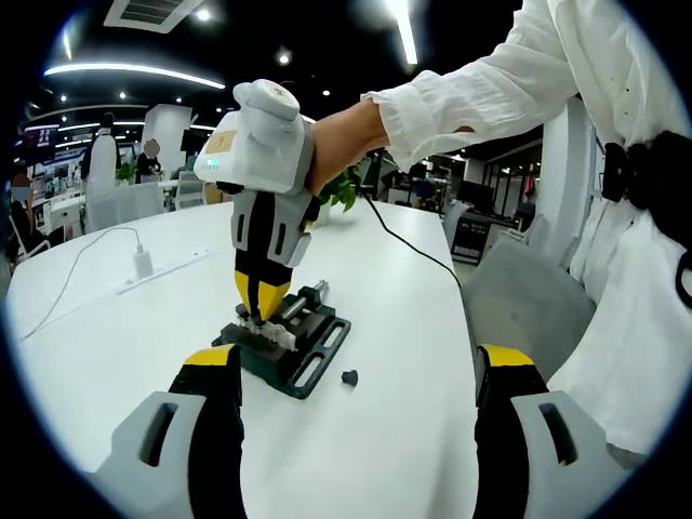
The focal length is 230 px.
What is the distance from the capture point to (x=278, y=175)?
13.9 centimetres

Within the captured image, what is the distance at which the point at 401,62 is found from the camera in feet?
8.375

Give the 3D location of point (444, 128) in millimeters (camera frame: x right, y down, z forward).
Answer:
(80, -110, 170)

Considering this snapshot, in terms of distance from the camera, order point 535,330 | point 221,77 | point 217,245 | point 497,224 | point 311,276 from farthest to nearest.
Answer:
point 221,77
point 497,224
point 217,245
point 311,276
point 535,330

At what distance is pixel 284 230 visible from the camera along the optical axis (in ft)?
0.597

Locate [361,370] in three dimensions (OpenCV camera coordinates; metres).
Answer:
(0.009, 0.140, 0.247)

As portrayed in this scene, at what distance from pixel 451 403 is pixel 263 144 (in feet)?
0.978

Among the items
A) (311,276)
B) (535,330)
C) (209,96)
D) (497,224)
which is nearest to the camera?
(535,330)

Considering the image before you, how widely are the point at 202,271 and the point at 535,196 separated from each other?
10.664ft

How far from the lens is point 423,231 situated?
103.4 centimetres

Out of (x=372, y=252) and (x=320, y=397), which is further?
(x=372, y=252)

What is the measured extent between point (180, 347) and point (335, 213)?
1024mm

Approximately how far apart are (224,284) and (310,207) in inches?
11.70

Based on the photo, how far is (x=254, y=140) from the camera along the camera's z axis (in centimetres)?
11.5

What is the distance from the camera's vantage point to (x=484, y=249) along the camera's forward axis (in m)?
2.738

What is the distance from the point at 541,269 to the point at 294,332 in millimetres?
385

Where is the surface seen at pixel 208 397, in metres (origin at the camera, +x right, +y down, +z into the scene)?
(-0.053, 0.053, 0.058)

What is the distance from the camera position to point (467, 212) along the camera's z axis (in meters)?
2.749

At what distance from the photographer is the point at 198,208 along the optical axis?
94.2 centimetres

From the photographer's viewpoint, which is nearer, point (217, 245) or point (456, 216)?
point (217, 245)

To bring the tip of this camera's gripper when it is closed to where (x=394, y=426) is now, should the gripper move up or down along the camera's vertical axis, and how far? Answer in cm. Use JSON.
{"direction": "down", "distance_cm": 11.0}

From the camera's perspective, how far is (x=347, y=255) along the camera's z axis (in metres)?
0.616

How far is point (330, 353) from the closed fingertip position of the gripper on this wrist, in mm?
160

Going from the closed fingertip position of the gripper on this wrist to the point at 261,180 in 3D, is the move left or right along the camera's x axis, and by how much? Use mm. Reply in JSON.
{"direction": "left", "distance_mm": 62}

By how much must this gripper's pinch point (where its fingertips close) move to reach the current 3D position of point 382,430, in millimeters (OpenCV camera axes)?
(23, 111, 53)

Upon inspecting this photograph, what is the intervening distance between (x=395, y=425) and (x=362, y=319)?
0.187 m

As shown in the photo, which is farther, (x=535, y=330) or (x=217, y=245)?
(x=217, y=245)
